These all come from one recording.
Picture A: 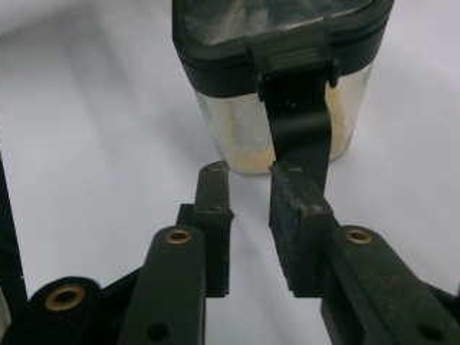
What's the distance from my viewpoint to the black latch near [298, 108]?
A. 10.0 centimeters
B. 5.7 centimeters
A
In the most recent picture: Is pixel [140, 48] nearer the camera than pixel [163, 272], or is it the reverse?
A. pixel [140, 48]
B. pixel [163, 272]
B
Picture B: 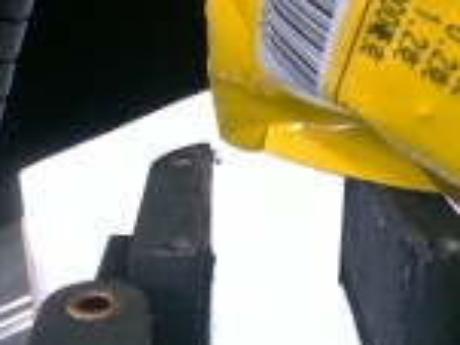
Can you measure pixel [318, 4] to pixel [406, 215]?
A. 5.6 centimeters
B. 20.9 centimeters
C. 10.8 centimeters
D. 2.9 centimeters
D
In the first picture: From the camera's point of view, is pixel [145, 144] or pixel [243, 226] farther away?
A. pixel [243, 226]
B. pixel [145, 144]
B
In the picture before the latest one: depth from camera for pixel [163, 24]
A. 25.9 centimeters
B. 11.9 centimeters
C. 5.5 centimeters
A
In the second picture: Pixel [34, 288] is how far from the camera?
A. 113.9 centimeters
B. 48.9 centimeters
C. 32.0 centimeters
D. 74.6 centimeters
C
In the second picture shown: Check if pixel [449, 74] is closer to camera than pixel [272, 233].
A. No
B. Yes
B
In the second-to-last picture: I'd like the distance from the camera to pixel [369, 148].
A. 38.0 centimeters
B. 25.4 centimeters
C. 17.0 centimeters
C
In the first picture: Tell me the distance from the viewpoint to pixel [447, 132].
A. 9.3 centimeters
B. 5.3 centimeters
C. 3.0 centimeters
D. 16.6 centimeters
D
